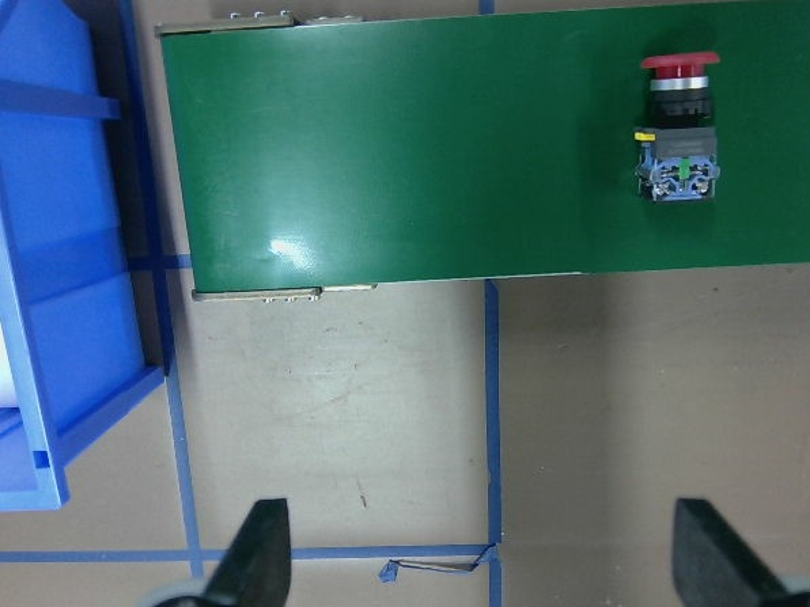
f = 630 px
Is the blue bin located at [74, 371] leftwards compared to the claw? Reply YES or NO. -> YES.
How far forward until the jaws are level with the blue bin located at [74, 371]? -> Around 21.4 cm.
